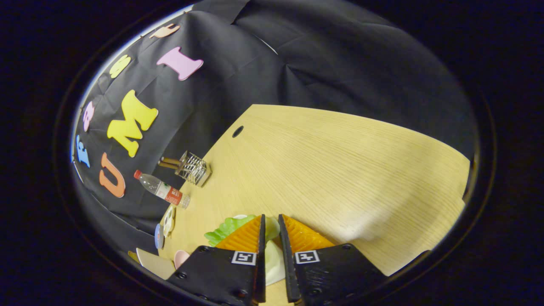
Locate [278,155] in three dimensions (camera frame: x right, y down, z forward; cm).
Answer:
(0.4, 0.2, 25.4)

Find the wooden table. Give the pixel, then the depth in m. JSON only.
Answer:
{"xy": [340, 170], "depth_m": 0.152}

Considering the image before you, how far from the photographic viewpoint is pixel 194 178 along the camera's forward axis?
1.242 ft

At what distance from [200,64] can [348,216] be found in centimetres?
89.2

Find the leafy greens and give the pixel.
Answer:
(224, 230)

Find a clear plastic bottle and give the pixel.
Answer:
(162,190)

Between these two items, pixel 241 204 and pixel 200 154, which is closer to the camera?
pixel 241 204

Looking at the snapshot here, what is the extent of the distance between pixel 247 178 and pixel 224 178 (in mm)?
103

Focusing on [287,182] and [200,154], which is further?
[200,154]

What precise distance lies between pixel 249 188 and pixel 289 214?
10.8 cm

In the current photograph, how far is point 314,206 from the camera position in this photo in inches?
5.54

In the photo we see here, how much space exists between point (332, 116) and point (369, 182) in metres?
0.164

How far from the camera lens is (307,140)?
0.231 m

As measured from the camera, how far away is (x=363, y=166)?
133mm

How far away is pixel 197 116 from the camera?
622 millimetres

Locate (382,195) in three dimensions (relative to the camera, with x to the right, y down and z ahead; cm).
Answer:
(10.4, 4.5, 9.7)

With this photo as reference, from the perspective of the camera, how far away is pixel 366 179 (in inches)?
4.74

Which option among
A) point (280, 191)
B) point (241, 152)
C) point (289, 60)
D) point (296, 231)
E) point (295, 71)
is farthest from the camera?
point (295, 71)

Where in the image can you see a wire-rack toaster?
(194, 168)

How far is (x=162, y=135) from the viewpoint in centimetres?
54.8

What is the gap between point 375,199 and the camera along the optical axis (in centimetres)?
10.0
